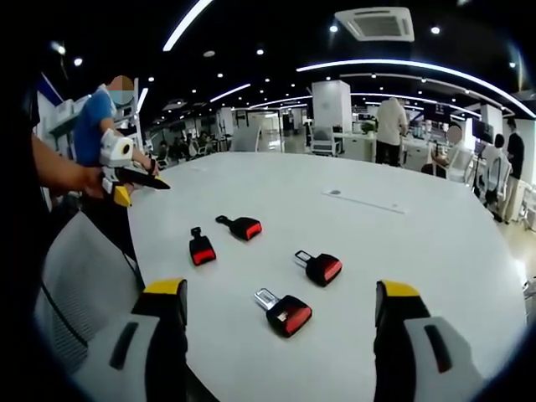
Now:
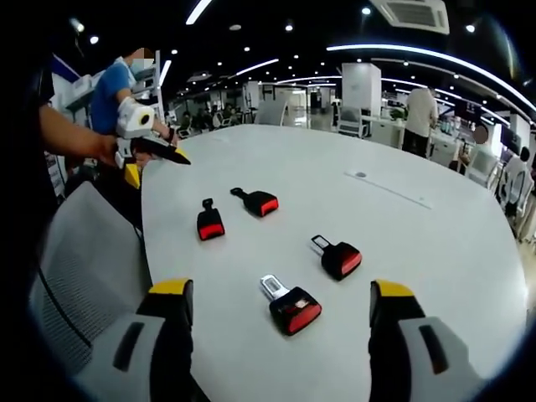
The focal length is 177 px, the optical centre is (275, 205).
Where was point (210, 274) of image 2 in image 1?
[207, 294]
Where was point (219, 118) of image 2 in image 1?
[194, 147]
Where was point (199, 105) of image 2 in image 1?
[175, 133]
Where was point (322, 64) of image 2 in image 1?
[293, 85]
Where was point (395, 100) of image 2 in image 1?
[366, 113]
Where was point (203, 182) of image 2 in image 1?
[187, 212]
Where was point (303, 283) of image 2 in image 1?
[292, 292]
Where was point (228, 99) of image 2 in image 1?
[202, 126]
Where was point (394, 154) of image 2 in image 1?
[368, 168]
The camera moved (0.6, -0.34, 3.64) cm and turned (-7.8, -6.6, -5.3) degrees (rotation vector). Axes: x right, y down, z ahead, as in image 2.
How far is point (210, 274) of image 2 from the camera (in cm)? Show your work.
Same point in image 1: (207, 294)
Lens distortion: too large to triangulate
Depth by eye ≈ 24.7 cm
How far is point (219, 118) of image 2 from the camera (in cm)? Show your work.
Same point in image 1: (194, 147)
Lens distortion: too large to triangulate
Depth by eye ≈ 527.7 cm
